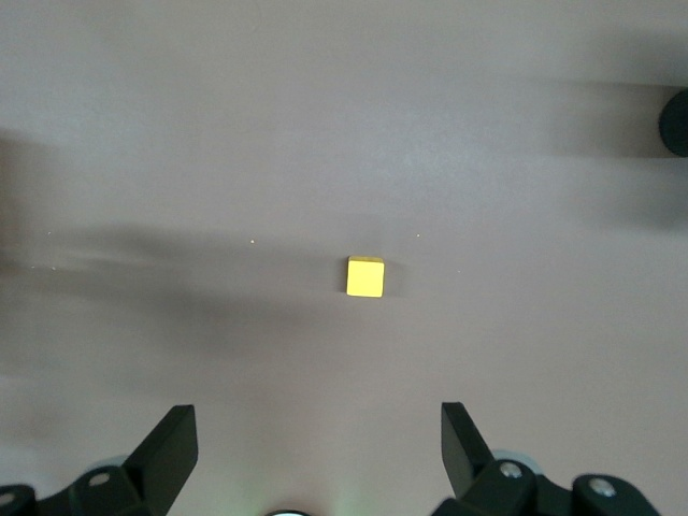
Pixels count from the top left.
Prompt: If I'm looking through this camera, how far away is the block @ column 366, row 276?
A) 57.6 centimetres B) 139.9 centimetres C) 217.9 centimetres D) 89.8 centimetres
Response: A) 57.6 centimetres

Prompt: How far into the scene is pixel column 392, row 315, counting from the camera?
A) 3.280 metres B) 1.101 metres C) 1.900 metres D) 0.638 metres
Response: D) 0.638 metres

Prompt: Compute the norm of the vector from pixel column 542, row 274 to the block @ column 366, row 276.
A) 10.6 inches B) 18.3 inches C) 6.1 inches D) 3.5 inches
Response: A) 10.6 inches

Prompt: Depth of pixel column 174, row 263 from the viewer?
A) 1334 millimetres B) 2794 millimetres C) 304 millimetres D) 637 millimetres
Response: D) 637 millimetres

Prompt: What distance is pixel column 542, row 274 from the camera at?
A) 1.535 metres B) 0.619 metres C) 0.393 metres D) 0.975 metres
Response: B) 0.619 metres

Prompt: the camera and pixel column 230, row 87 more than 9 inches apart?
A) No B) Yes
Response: B) Yes

